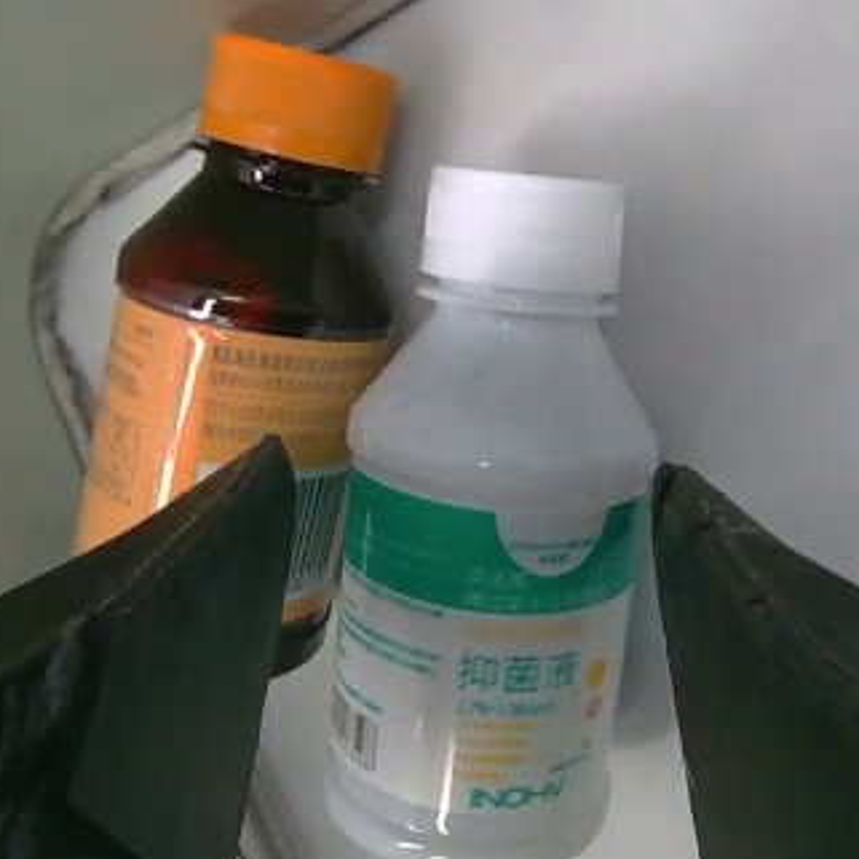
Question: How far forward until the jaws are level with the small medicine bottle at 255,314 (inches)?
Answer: The small medicine bottle at 255,314: 0.8 inches.

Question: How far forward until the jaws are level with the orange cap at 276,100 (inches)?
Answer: The orange cap at 276,100: 1.7 inches.

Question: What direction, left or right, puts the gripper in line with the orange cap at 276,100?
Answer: Left, I think.

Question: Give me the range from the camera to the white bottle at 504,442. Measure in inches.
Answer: 5.5 inches.

